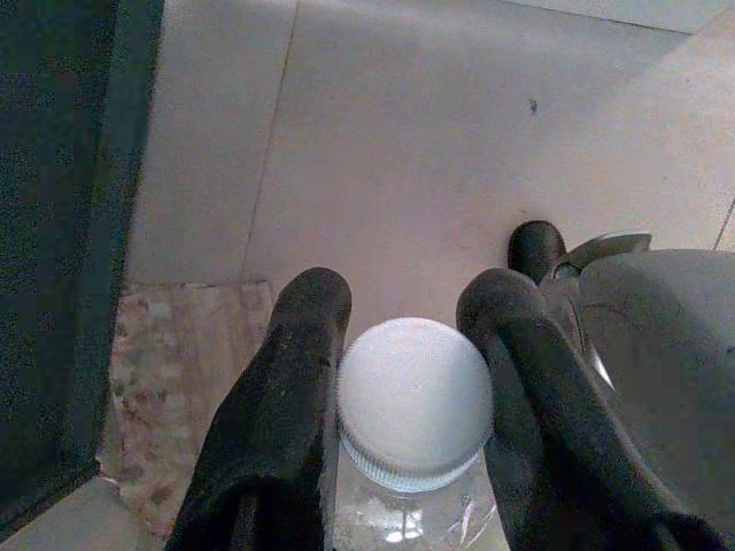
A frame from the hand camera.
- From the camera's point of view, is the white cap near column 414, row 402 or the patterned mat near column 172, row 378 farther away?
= patterned mat
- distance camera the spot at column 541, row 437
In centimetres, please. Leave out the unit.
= 6.5
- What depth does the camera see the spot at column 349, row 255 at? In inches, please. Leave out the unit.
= 25.4
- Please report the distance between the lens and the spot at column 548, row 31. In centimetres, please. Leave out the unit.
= 57.7
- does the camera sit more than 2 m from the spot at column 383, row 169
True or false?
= False
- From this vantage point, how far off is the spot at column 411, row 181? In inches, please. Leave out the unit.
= 24.4
